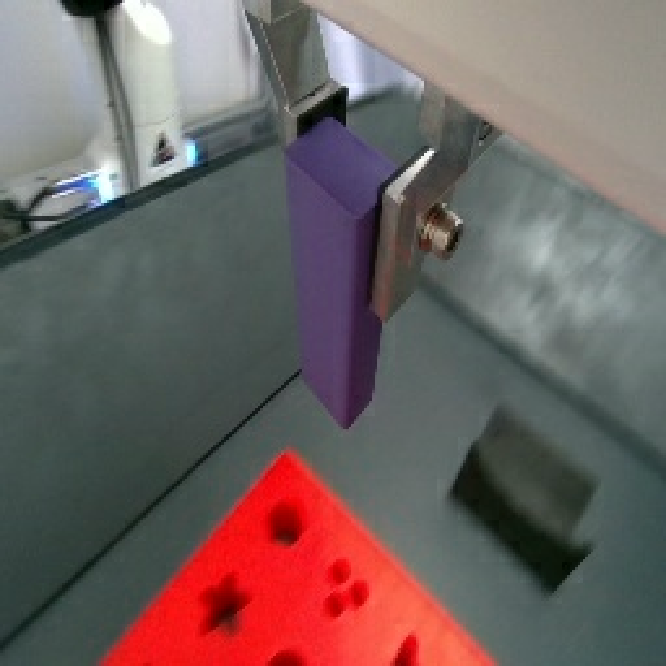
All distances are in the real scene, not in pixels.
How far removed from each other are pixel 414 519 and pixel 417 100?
52.9 cm

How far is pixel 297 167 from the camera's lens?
0.120 metres

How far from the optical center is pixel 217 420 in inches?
17.80

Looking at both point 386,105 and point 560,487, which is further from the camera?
point 386,105

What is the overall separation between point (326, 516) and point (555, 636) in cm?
23.6

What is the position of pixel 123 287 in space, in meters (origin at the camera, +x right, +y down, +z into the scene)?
(-0.198, -0.036, 0.398)

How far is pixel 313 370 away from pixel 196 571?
0.737ft

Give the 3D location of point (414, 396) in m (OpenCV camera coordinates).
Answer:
(0.117, 0.059, 0.530)

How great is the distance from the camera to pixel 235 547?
0.347 meters

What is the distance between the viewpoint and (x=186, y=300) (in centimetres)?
43.7

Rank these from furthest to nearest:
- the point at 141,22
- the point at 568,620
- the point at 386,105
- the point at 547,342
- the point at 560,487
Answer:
the point at 386,105
the point at 547,342
the point at 141,22
the point at 560,487
the point at 568,620

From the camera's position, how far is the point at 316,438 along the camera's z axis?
1.569ft

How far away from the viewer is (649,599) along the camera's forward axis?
41.3 cm

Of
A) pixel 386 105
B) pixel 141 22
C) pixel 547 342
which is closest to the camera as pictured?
pixel 141 22

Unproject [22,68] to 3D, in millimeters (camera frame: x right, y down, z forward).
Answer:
(-474, -313, 632)

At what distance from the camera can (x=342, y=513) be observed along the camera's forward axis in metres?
0.374

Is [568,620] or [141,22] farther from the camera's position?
[141,22]

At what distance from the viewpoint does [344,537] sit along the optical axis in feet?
1.190

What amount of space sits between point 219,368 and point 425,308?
0.329m

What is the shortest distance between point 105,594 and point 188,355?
0.182 meters

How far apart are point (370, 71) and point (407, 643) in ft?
2.540

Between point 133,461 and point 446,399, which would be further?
point 446,399

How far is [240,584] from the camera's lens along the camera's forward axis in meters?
0.332
